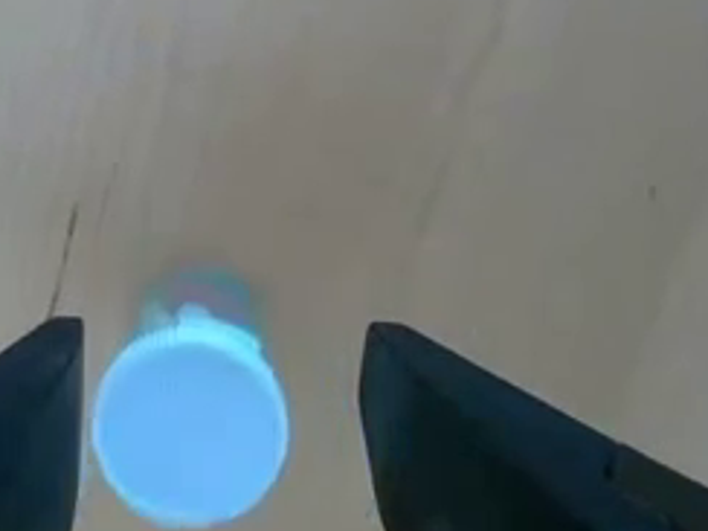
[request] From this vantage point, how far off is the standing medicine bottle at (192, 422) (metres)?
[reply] About 0.121 metres.
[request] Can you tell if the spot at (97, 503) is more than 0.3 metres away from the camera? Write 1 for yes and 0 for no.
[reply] 0
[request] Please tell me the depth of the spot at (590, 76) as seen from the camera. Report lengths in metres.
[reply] About 0.187 metres.
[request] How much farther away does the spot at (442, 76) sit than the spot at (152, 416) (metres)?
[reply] About 0.063 metres.
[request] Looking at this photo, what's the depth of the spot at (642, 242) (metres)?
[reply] About 0.195 metres.
